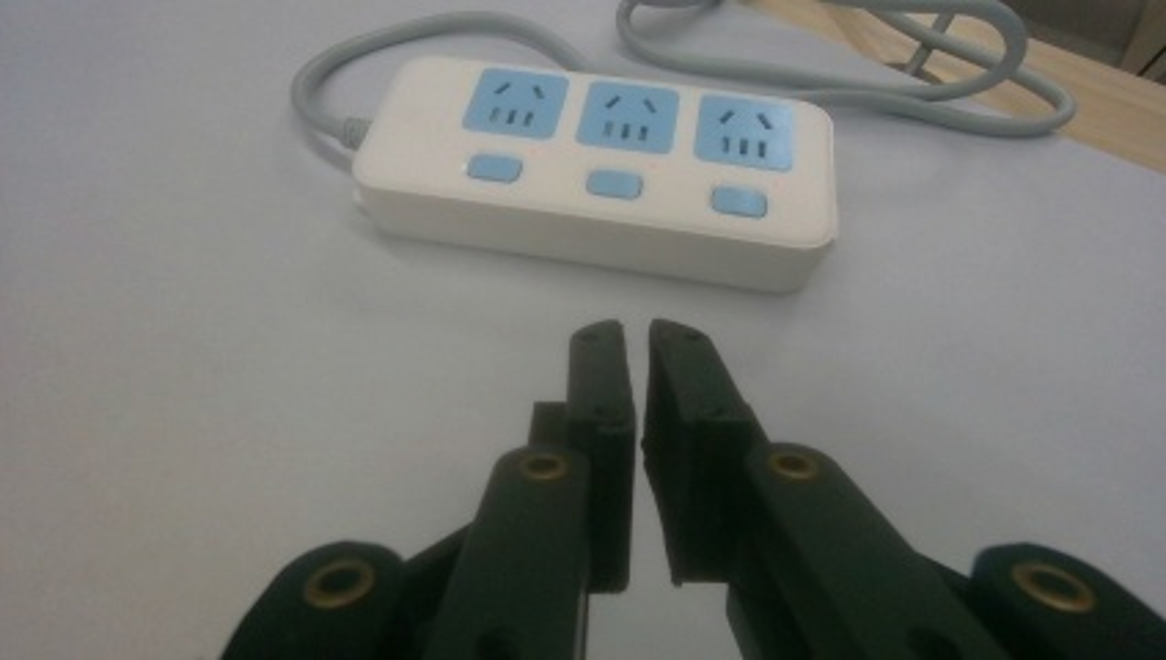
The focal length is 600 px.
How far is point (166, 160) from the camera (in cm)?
24.8
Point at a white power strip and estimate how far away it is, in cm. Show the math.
Position in the image: (666, 180)
Endpoints: (369, 134), (834, 204)
Apparent size = sqrt((834 - 369)^2 + (204 - 134)^2) = 470 px
Real size: about 16.3 cm
Distance from the camera = focal length * real size / apparent size = 600 * 16.3 / 470 = 20.8 cm
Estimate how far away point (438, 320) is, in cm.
21.1
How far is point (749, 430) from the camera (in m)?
0.07
